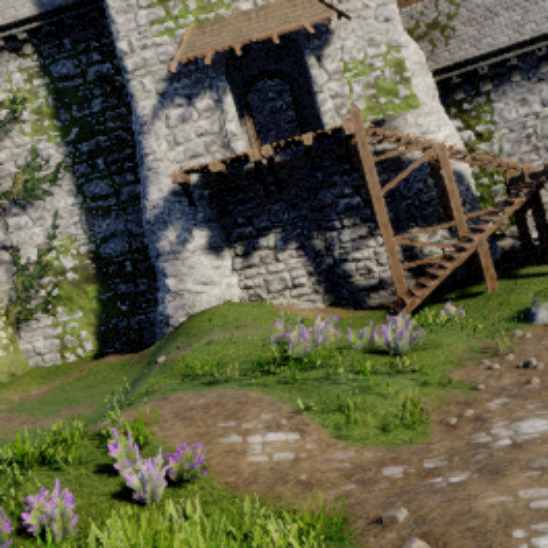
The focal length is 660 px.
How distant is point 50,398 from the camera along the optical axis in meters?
23.0

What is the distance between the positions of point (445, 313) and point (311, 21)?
10.8 metres

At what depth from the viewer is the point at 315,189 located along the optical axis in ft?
77.4

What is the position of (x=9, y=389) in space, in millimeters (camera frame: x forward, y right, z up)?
(24453, -9881, -4259)

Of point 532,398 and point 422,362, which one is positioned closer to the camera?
point 532,398

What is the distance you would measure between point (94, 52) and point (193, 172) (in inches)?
302

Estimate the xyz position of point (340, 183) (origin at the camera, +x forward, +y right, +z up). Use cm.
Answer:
(2307, 228, 322)

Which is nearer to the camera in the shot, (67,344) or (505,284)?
(505,284)

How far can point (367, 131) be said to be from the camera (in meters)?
21.2

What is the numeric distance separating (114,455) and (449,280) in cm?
1507

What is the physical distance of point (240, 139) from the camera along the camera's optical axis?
22.9 meters

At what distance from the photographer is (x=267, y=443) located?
10470mm

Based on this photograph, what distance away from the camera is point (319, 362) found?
1406 cm

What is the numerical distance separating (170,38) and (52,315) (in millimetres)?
12092

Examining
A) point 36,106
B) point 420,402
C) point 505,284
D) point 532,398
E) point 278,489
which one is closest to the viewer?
point 278,489

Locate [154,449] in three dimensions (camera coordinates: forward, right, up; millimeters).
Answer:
(10643, -1936, -2790)

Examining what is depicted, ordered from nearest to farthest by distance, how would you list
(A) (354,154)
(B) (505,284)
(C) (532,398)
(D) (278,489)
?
(D) (278,489)
(C) (532,398)
(B) (505,284)
(A) (354,154)

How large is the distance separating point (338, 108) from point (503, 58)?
649cm

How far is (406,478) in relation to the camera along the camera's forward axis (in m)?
8.71

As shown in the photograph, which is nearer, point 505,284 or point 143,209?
point 505,284

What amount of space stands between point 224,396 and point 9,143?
18.6 m

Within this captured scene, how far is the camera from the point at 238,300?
2347 centimetres

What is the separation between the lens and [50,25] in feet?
84.9
